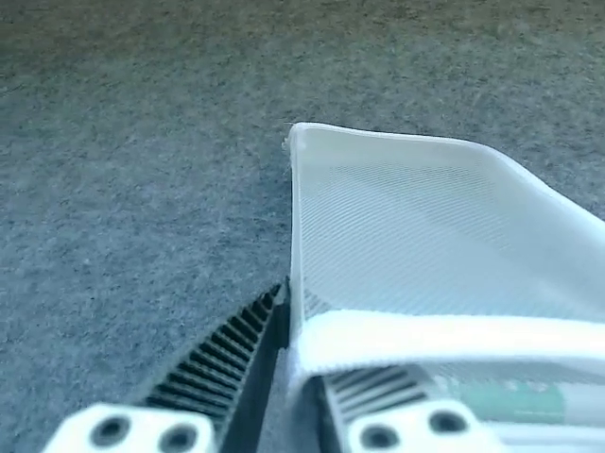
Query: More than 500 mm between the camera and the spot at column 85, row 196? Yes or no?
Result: no
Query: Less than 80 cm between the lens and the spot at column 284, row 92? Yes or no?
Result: yes
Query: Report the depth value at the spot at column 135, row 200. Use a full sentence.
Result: In this image, the depth of the spot at column 135, row 200 is roughly 29.2 cm.
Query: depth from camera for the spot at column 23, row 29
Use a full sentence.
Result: The range from the camera to the spot at column 23, row 29 is 44.6 cm.
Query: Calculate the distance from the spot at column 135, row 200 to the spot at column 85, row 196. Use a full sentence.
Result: The spot at column 135, row 200 and the spot at column 85, row 196 sit about 3.9 cm from each other.
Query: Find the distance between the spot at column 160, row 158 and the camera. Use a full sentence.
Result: The camera sees the spot at column 160, row 158 at a depth of 31.3 cm.
